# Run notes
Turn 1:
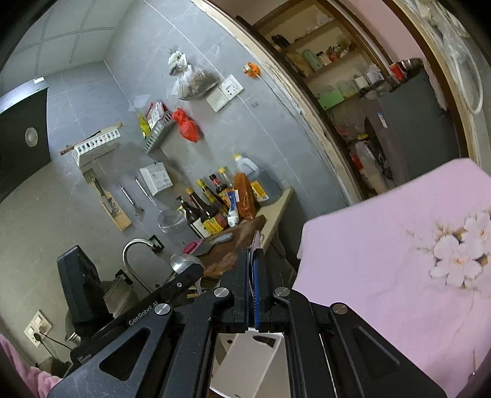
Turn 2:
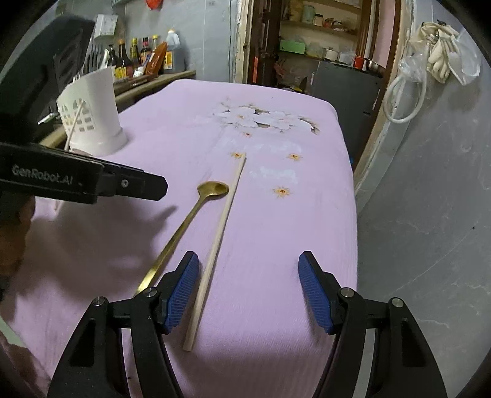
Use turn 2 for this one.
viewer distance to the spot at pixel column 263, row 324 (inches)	3.8
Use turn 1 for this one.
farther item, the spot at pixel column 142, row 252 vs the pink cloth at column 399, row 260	spot at pixel column 142, row 252
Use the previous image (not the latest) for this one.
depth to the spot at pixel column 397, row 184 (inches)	46.8
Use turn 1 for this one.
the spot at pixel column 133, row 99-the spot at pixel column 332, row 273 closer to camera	spot at pixel column 332, row 273
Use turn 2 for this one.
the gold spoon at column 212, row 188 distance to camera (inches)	6.7
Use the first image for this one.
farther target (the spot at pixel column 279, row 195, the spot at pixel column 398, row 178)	spot at pixel column 398, row 178
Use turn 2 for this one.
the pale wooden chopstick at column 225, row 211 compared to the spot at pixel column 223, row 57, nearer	pale wooden chopstick at column 225, row 211
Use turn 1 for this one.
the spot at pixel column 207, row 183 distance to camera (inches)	39.1
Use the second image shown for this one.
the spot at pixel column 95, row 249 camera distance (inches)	4.4
